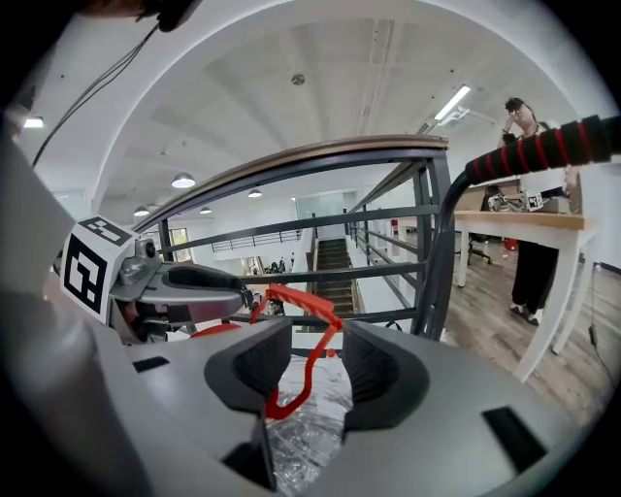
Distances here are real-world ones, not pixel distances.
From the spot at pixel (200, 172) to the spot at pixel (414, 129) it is 24.1 feet.
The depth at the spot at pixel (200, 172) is 13.8 feet.
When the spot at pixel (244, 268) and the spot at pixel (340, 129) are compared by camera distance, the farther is the spot at pixel (244, 268).
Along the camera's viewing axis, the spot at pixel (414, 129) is 10.3 feet out.
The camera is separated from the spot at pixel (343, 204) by 21.8 feet.
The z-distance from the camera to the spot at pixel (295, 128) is 11.5 feet.
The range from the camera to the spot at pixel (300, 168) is 1.4 feet.
